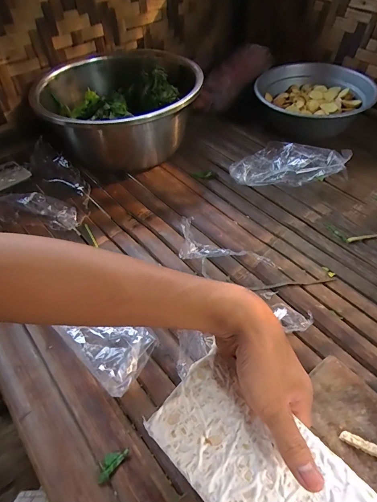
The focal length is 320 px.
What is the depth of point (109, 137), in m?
0.562
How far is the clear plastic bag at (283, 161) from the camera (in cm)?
58.9
